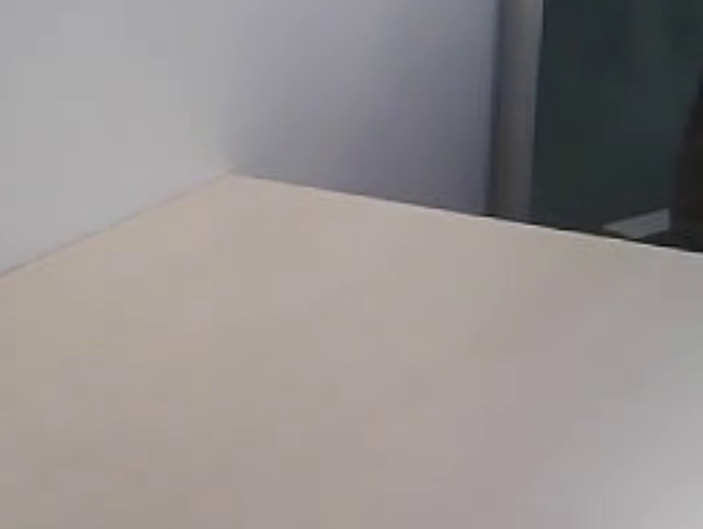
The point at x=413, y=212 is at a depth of 109 centimeters.
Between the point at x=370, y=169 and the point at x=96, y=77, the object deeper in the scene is the point at x=370, y=169.
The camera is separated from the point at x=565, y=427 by 74 centimeters.
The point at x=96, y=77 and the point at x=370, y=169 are 45 centimeters apart.
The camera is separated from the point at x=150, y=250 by 100 centimeters.
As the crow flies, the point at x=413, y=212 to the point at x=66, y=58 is 31 centimeters.
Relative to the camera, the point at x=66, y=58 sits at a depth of 97 centimeters.
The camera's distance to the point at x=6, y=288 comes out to 93 centimeters.
